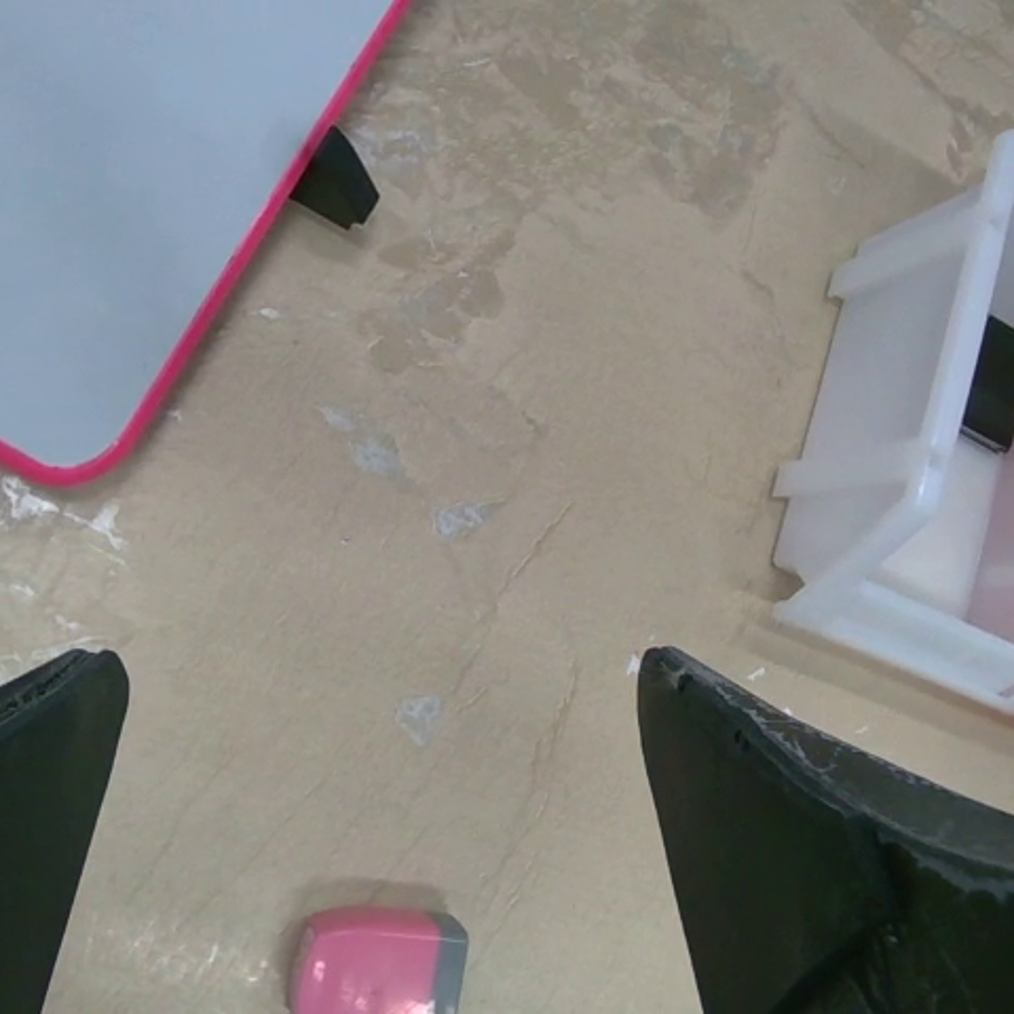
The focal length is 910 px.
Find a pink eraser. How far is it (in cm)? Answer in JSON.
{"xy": [381, 955], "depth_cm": 28.4}
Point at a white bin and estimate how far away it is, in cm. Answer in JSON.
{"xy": [991, 565], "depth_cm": 38.4}
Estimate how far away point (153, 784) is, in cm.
28.8
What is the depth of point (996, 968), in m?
0.058
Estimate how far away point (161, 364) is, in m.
0.275
